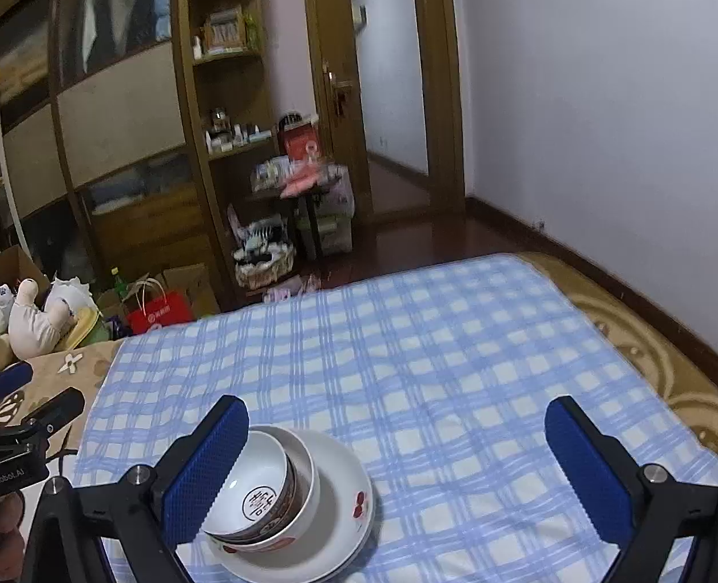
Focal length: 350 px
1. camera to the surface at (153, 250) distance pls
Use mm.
1507 millimetres
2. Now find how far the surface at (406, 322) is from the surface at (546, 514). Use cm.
37.0 centimetres
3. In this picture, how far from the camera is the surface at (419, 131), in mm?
2166 millimetres
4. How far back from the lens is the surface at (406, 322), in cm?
57.0 centimetres
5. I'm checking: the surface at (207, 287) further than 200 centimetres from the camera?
no
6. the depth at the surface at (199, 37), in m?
1.183 metres
